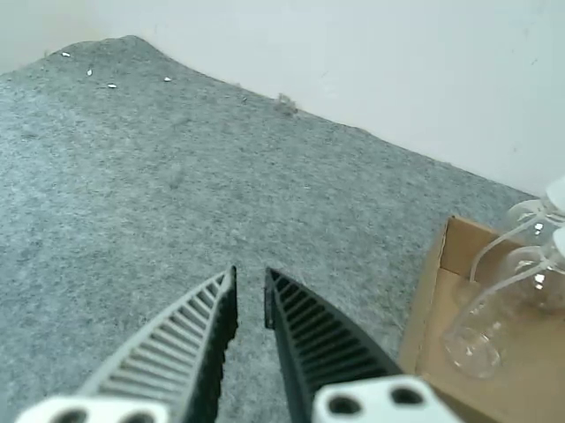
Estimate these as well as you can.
Which is closer to the camera if you compare the point at (x=494, y=40) and the point at (x=335, y=76)? Reply in plain English. the point at (x=494, y=40)
please estimate depth for the point at (x=416, y=319)
Reply in plain English. It's 0.289 m away.
camera to the point at (x=433, y=127) distance pls
Reply in plain English. Looks like 0.481 m.
farther from camera: the point at (x=220, y=236) than the point at (x=76, y=34)? Answer yes or no. no
Along the viewing direction, how far away is the point at (x=371, y=226)? Reply in plain English. Approximately 0.378 m.
How far do you reckon the point at (x=371, y=226) is from the point at (x=433, y=127)? Reply in plain English. approx 0.183 m
How long would a straight line from the point at (x=76, y=34) to the point at (x=416, y=319) be? Reply in plain English. Approximately 0.673 m.
